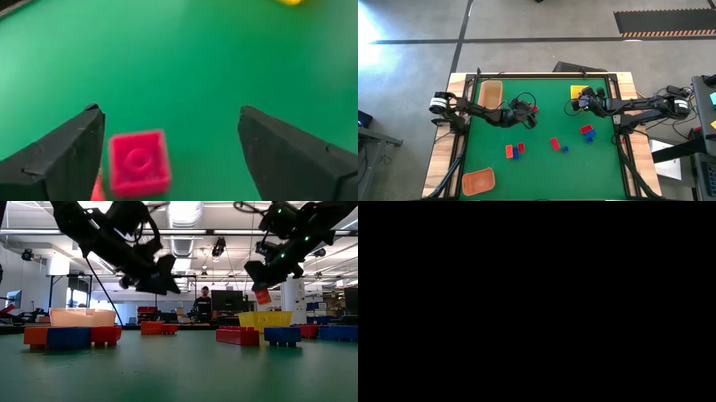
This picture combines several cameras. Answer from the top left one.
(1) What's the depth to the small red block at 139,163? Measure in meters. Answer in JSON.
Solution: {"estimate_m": 0.180}
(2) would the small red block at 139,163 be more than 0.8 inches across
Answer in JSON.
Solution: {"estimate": true}
